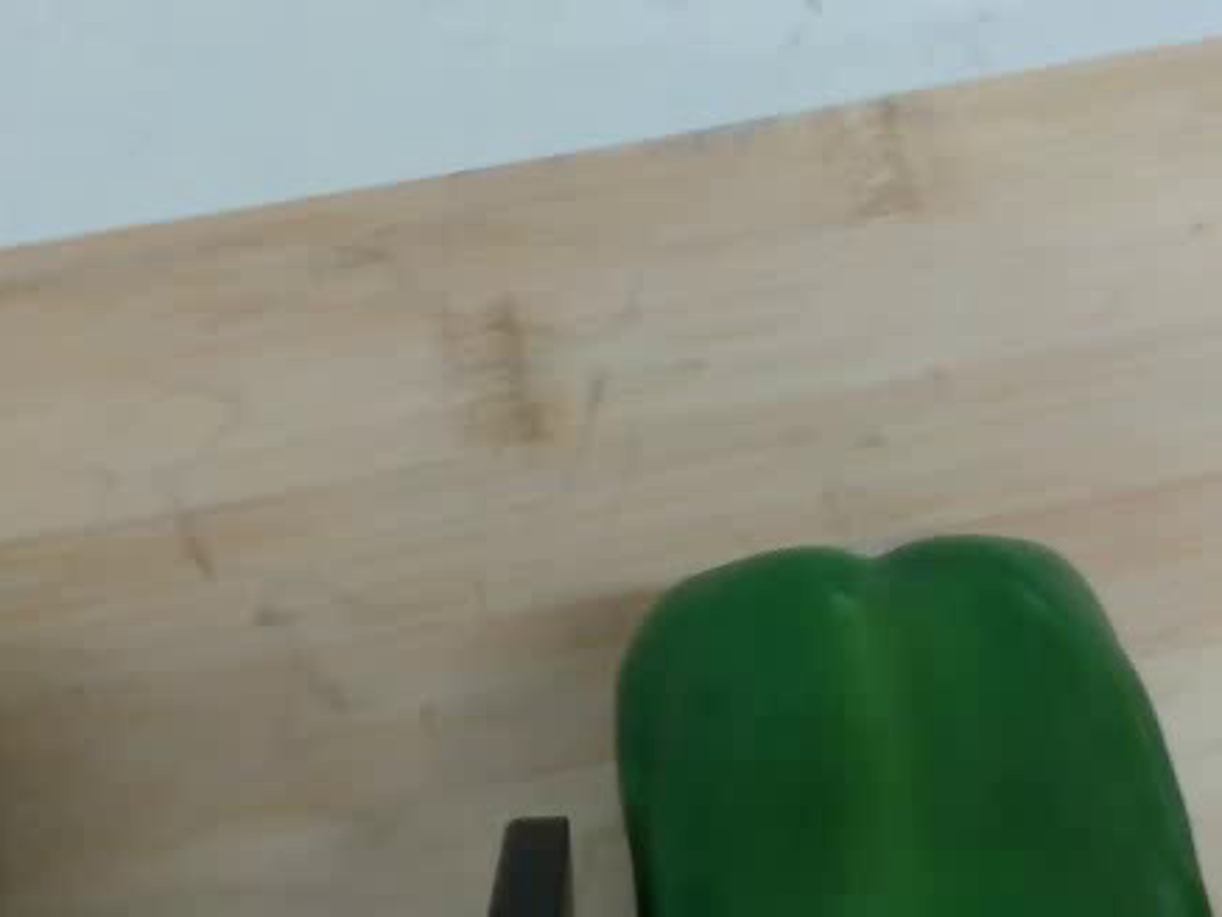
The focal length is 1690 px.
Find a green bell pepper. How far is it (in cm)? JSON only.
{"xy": [918, 873], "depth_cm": 16.8}
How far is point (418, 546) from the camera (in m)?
0.234
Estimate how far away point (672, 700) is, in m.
0.179
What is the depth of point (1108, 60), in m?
0.255
